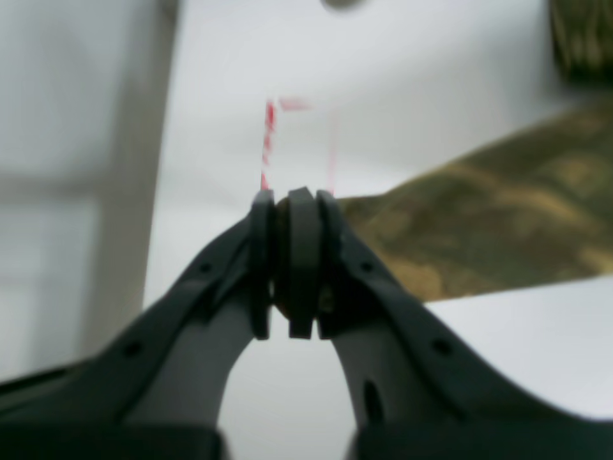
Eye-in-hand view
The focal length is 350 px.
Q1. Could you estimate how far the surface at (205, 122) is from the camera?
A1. Around 456 millimeters.

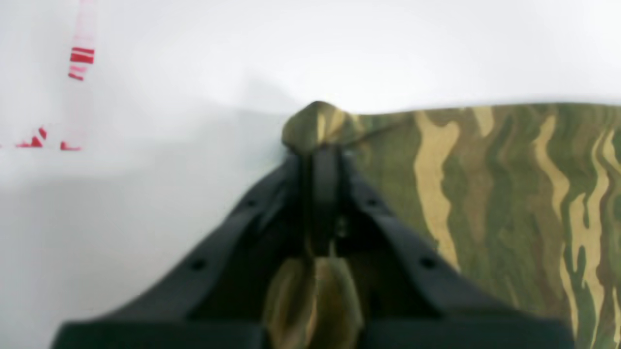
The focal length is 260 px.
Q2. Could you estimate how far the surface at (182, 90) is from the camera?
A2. Around 133 millimeters.

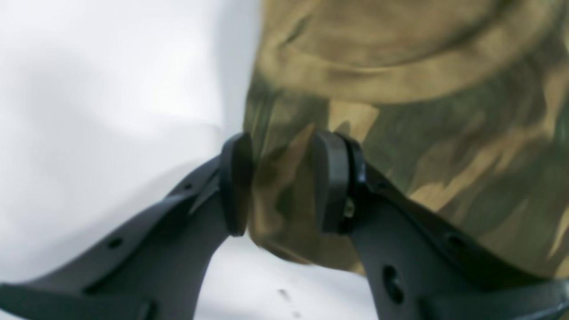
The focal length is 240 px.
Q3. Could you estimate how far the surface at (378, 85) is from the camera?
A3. Around 133 millimeters.

